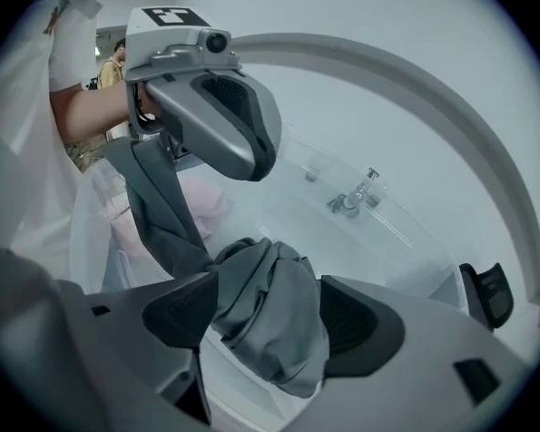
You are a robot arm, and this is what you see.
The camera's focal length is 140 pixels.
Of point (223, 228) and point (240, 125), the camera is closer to point (240, 125).
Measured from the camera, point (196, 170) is 24.2 in away.
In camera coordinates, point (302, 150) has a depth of 31.8 in.
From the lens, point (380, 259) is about 21.5 in away.
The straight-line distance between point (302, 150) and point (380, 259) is 29.9 in.
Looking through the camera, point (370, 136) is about 20.9 in away.
